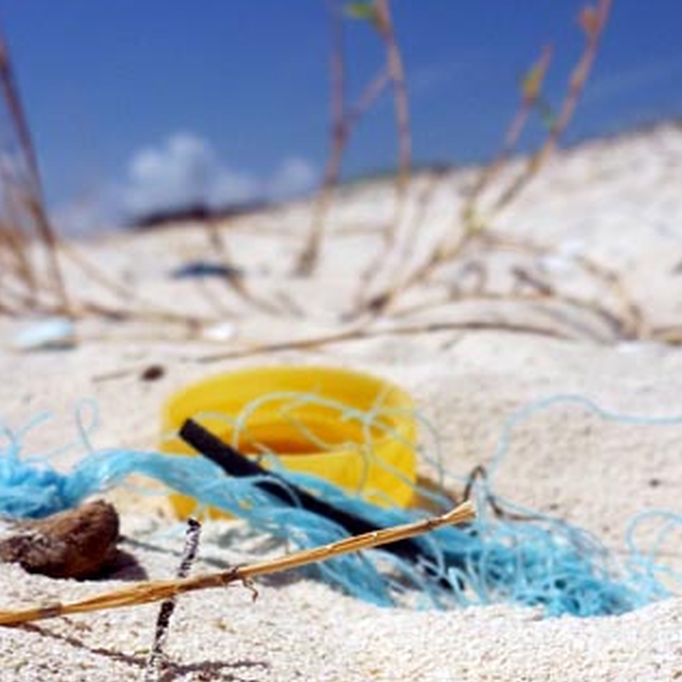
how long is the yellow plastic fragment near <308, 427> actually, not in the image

About 5 centimeters, I think.

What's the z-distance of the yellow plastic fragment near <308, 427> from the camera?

Its depth is about 29 centimeters.

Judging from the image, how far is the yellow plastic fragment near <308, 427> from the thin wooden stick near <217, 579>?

Roughly 12 centimeters.

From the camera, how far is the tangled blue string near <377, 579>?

Estimated at 22 centimeters.

